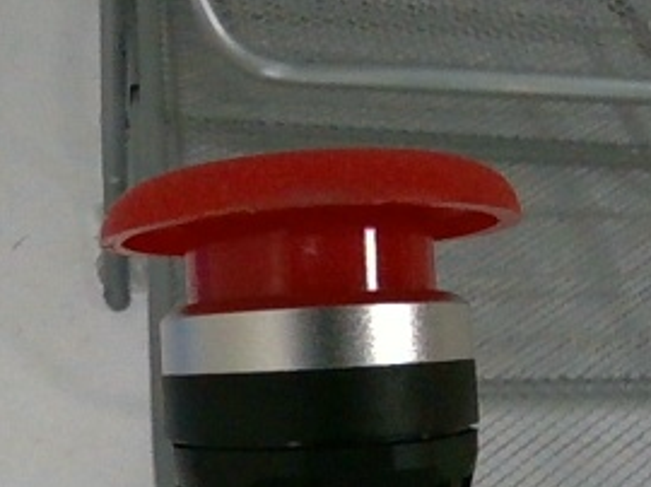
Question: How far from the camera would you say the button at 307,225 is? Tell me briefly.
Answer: Roughly 3.2 inches from the viewpoint.

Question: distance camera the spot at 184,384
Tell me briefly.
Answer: Close to 3.2 inches.

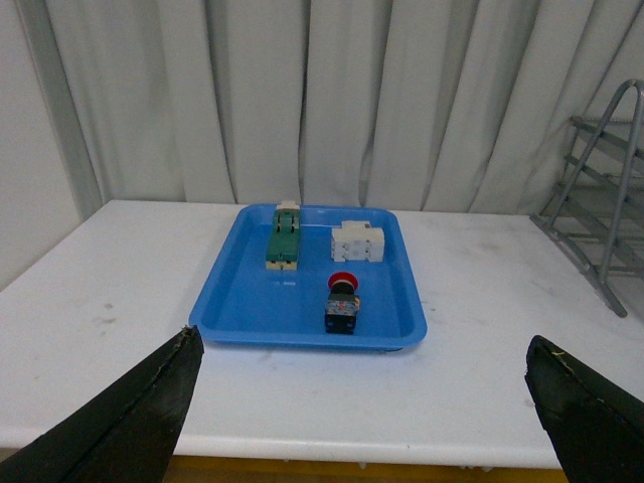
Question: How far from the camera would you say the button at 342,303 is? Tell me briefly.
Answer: Roughly 18.2 inches from the viewpoint.

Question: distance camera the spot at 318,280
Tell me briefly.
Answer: Close to 22.1 inches.

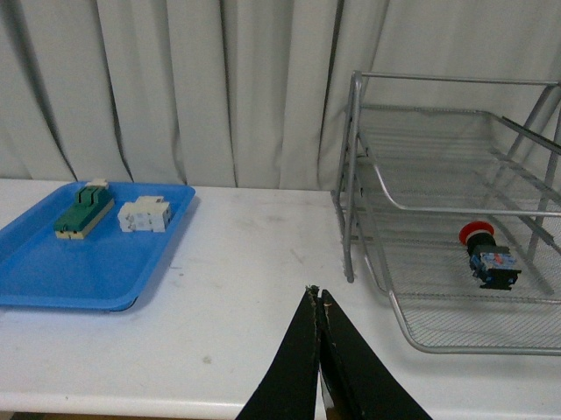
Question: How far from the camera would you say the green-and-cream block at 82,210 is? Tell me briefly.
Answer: Roughly 23.4 inches from the viewpoint.

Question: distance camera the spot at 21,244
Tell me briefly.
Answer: Close to 21.7 inches.

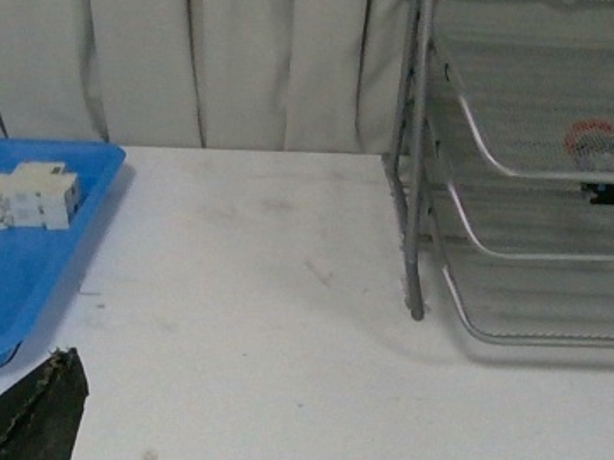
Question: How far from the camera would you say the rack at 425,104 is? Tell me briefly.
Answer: Roughly 20.6 inches from the viewpoint.

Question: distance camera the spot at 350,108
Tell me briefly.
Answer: Close to 28.2 inches.

